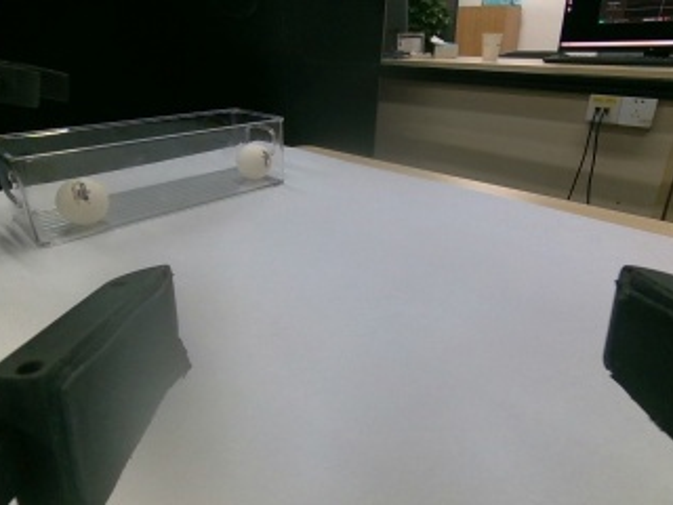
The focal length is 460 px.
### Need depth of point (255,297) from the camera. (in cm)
29.5 centimeters or so.

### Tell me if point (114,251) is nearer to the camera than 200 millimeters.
no

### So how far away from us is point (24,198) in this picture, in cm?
It's about 34.4 centimeters away.

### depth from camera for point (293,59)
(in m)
It's about 1.057 meters away.

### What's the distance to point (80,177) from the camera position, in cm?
It's about 36.2 centimeters away.

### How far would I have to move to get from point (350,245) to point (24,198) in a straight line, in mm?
Around 247 millimeters, point to point.

